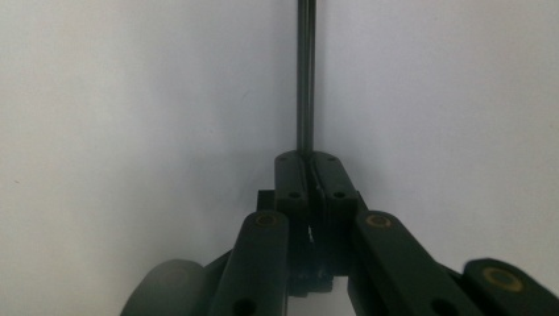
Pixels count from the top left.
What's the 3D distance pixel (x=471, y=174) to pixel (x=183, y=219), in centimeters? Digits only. 11.2
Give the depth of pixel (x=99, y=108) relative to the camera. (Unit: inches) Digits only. 4.4
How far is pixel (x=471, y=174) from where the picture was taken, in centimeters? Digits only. 10.4
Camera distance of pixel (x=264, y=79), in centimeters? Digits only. 10.2
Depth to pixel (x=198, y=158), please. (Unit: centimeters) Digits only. 11.2
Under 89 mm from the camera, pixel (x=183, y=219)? Nope
